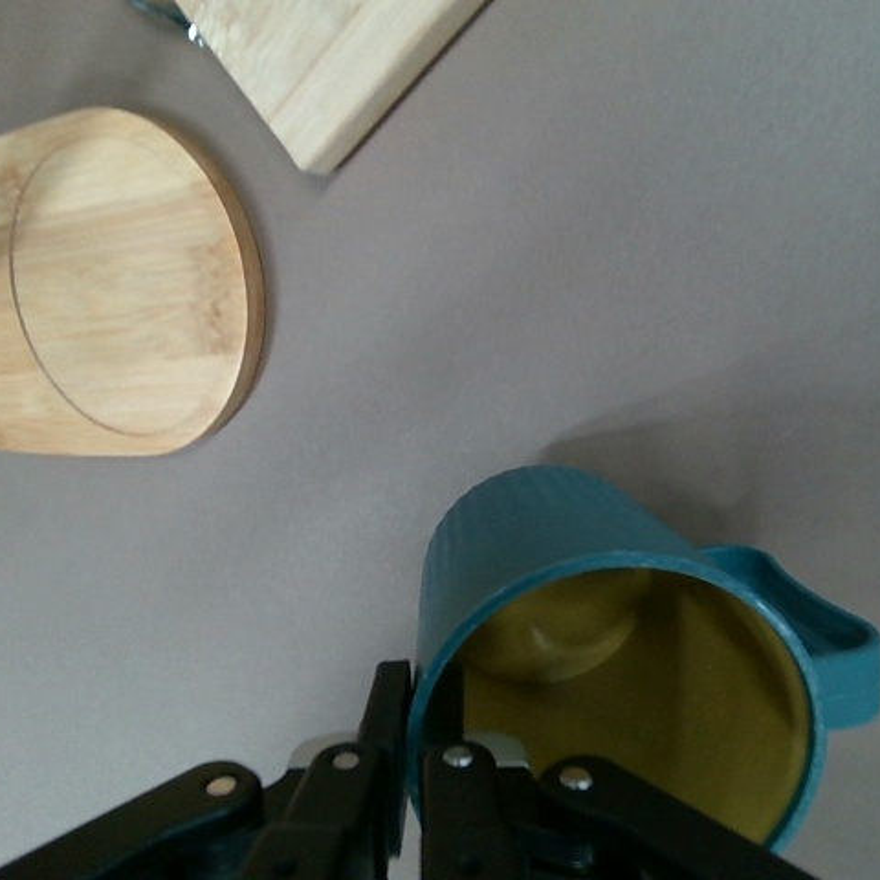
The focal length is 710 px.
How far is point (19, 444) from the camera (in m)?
0.352
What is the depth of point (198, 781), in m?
0.109
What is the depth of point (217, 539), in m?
0.327
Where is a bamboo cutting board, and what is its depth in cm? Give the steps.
Pixel: (72, 310)
Opposite edges: (70, 114), (70, 453)
Size in pixels = 453 - 114 = 339 px
Actual size ≈ 15.0 cm
Distance = focal length · actual size / size in pixels = 710 · 15.0 / 339 = 31.4 cm
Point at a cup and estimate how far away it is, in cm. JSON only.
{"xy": [679, 692], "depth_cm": 19.4}
